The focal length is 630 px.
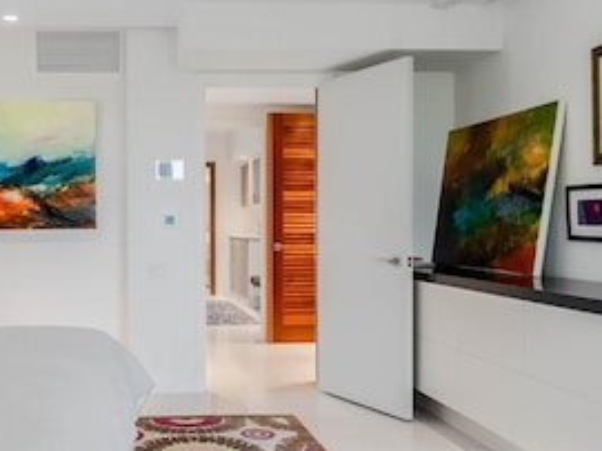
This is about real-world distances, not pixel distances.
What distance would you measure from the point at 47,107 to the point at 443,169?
2727 mm

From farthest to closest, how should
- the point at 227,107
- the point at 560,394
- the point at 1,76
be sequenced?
the point at 227,107
the point at 1,76
the point at 560,394

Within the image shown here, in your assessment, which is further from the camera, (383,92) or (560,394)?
(383,92)

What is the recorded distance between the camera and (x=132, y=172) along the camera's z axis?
4.06 metres

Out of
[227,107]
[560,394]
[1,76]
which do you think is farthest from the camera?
[227,107]

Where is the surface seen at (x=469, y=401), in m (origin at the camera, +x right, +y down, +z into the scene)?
(0.82, 0.92, 3.59)

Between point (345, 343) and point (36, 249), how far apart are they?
2.16 metres

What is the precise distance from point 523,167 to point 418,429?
62.1 inches

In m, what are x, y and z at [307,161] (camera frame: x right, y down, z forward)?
(0.01, -0.65, 6.50)

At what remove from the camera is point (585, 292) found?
2985mm

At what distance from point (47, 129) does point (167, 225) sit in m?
1.04

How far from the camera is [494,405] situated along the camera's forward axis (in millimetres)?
3391

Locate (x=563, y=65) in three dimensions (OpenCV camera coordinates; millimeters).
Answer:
(1305, -842, 3756)

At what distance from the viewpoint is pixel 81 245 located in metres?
4.09

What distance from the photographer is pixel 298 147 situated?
255 inches

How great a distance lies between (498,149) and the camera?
405cm

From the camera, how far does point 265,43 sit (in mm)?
3879

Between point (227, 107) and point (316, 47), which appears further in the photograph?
point (227, 107)

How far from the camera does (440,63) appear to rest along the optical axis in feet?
15.0

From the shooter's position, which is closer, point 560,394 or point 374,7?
point 560,394

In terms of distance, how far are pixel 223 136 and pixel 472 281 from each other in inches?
264

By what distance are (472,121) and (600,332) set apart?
2.12m

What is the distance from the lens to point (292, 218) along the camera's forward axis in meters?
6.35
